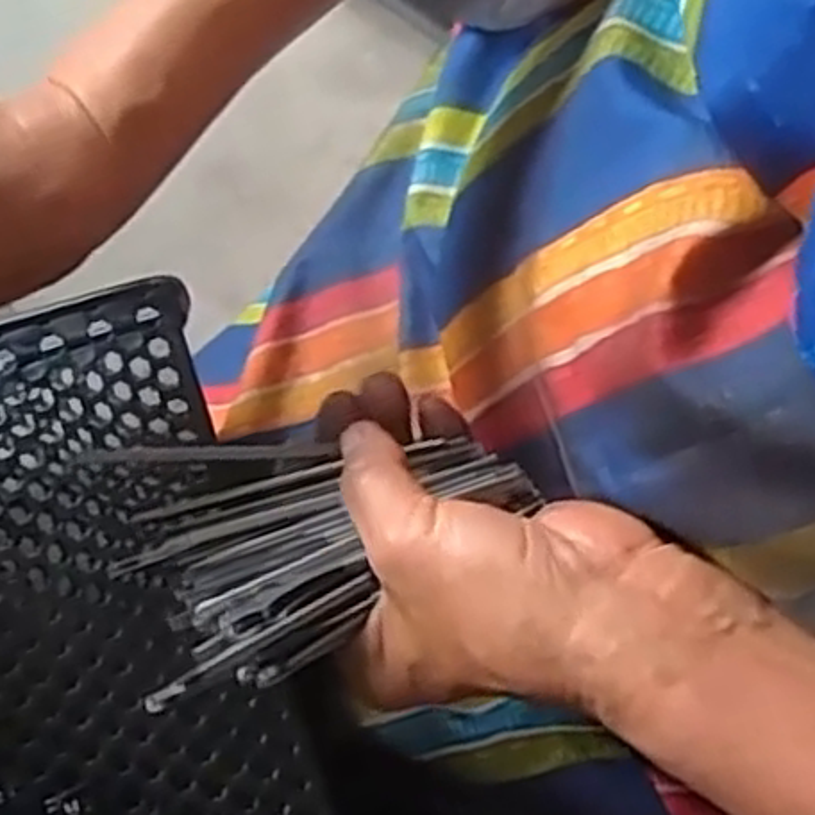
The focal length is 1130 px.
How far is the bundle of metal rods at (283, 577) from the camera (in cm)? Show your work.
Opposite edges: (114, 577), (528, 480)
Real size ~ 13.1 cm
Size in the image = sqrt((528 - 114)**2 + (577 - 480)**2) = 425 px
Distance = focal length * real size / size in the image = 1130 * 13.1 / 425 = 34.8 cm
